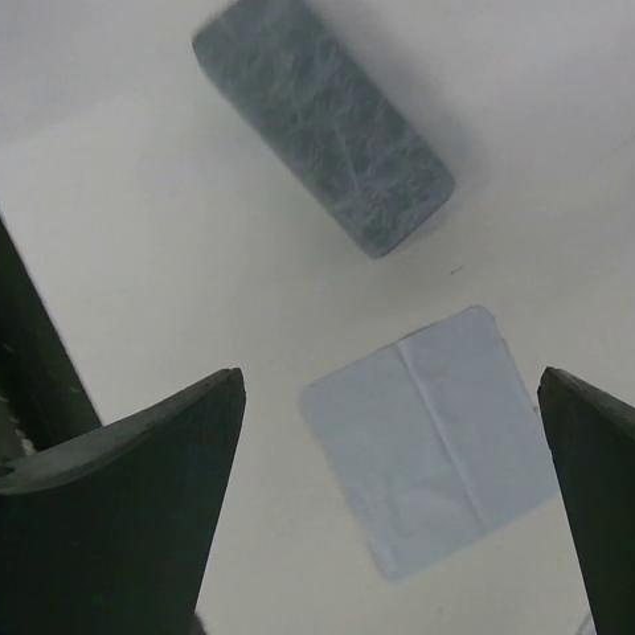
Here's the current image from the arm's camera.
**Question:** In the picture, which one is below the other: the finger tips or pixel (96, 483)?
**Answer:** pixel (96, 483)

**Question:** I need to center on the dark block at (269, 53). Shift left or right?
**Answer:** left

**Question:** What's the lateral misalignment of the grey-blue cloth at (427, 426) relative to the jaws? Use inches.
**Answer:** 0.9 in right

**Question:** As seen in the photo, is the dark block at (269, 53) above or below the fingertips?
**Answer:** above

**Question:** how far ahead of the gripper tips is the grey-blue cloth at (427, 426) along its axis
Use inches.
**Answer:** approx. 3.0 in

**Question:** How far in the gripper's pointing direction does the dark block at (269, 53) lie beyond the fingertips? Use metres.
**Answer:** approx. 0.218 m

